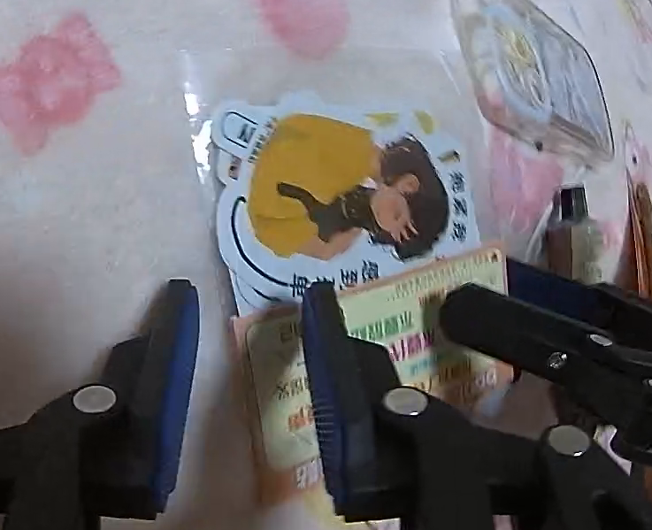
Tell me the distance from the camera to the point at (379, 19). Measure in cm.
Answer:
16.2 cm
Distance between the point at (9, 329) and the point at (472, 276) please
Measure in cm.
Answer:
14.2 cm
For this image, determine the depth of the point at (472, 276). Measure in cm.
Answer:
18.1 cm
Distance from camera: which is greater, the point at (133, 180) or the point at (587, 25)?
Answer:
The point at (587, 25)
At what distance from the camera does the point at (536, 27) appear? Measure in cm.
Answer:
24.4 cm
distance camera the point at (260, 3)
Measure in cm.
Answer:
13.0 cm
